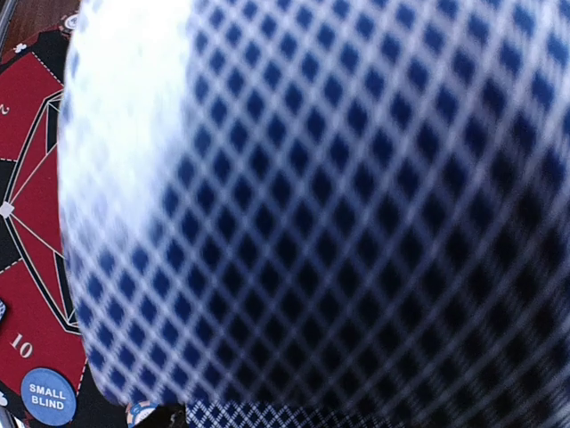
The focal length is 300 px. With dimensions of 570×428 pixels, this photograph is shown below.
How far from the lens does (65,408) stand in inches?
6.01

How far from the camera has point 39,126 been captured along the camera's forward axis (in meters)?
0.20

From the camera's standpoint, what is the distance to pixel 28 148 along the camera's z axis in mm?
195

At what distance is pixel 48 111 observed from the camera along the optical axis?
21.1 cm

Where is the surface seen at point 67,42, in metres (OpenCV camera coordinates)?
(-0.242, -0.185, 0.232)

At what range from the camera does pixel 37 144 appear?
201 millimetres

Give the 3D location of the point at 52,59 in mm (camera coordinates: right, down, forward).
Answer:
(-248, -160, 222)

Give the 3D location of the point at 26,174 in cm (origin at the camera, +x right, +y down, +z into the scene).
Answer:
(-22.6, -3.2, 19.1)

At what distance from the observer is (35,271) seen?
17.7 cm

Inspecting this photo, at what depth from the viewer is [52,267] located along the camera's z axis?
0.18 metres

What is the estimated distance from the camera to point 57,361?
0.17 metres

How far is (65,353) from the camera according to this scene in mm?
171
